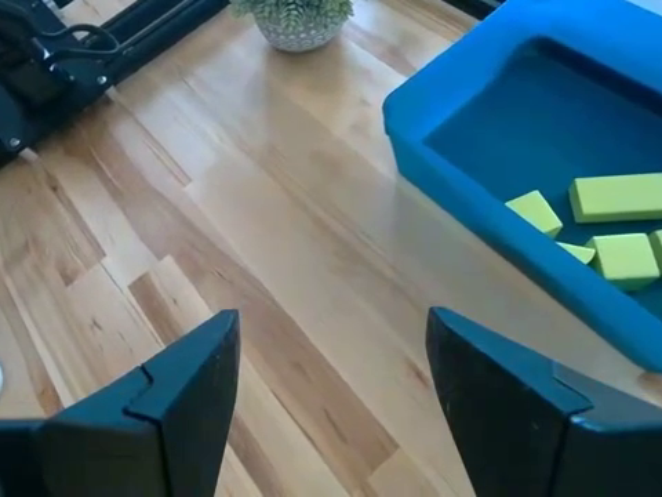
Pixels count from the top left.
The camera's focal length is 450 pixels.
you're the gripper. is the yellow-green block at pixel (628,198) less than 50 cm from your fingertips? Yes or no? yes
